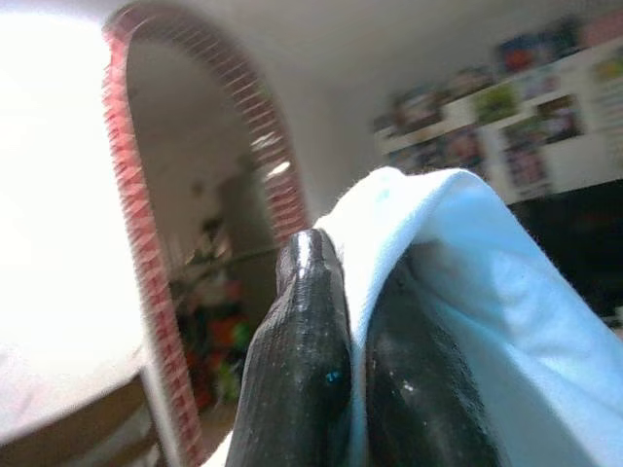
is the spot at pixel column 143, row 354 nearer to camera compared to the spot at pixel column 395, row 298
no
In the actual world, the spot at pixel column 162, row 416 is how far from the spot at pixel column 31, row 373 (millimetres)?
317
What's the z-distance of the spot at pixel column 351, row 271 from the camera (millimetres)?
71
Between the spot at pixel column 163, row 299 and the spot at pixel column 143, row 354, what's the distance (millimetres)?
153
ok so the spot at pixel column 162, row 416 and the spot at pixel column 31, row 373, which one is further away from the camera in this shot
spot at pixel column 162, row 416
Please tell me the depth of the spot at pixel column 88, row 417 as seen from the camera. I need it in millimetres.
857
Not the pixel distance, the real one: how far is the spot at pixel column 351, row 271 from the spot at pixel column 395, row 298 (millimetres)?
10
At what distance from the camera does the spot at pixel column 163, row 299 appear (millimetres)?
1093
